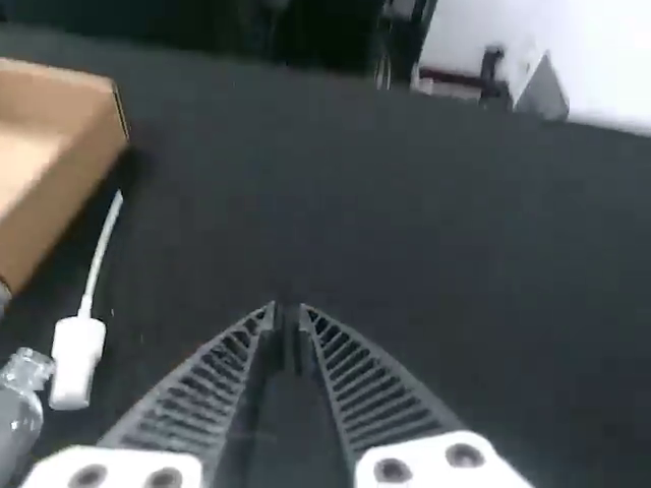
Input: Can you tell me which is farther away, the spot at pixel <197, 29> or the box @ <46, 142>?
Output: The spot at pixel <197, 29>.
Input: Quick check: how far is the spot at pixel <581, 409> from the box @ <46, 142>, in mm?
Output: 392 millimetres.
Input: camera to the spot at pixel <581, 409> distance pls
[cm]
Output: 25.8 centimetres.
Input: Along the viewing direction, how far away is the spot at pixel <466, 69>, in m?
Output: 1.419 metres.
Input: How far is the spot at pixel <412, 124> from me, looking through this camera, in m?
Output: 0.399 metres.
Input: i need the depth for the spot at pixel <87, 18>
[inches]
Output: 24.9 inches.
